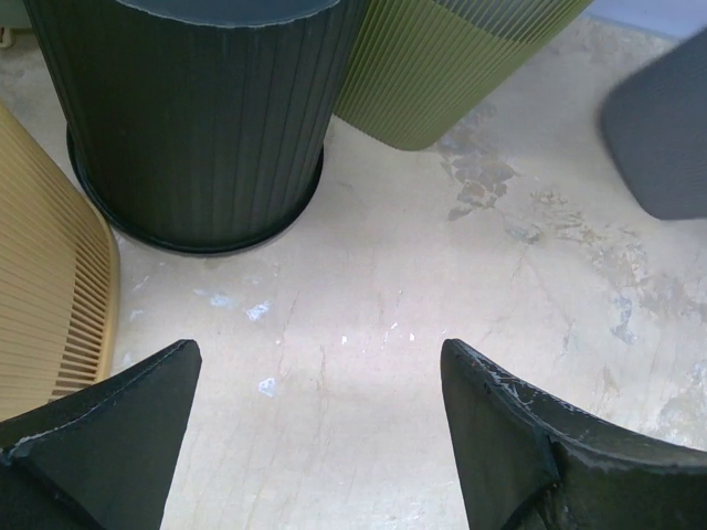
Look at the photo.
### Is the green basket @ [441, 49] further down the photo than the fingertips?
no

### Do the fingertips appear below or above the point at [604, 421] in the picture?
above

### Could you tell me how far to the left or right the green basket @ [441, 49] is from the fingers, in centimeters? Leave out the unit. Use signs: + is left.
-8.2

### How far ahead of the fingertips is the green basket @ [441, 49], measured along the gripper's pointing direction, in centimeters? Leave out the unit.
29.2

